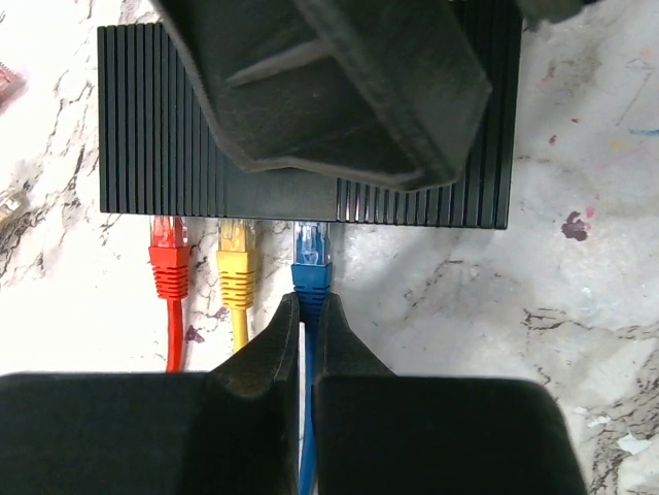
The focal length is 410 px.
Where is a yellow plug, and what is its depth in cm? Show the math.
Pixel: (237, 255)
Edges: (220, 286), (253, 286)
Size in pixels = 253 - 220 = 33 px
True size ≈ 1.2 cm
Distance from the camera = focal length × true size / size in pixels = 410 × 1.2 / 33 = 14.9 cm
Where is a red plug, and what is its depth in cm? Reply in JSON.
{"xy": [170, 250], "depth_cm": 15.4}
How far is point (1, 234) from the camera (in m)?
0.194
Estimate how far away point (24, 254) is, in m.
0.191
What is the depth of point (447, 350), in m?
0.148
